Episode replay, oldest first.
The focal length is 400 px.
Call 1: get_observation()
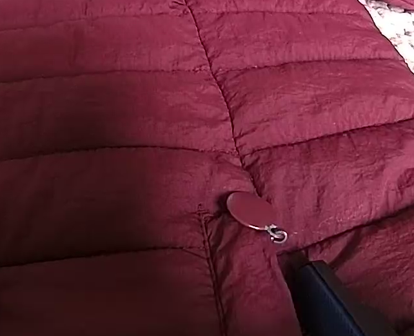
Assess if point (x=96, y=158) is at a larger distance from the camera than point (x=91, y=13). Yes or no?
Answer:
no
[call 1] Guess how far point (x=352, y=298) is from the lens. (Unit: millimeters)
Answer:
83 millimetres
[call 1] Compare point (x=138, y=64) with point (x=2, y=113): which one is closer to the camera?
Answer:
point (x=2, y=113)
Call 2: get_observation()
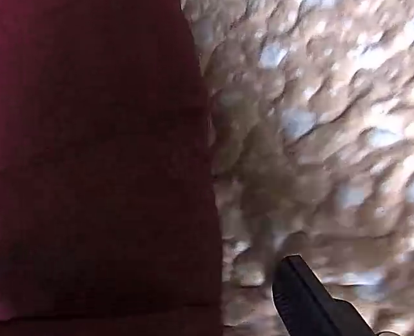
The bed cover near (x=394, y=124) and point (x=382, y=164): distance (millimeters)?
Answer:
15 millimetres
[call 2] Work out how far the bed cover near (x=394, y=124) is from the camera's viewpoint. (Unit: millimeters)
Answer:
126 millimetres
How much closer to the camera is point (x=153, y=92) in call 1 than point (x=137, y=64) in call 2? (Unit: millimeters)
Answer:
20 millimetres
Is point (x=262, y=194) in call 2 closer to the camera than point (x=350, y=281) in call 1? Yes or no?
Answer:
no
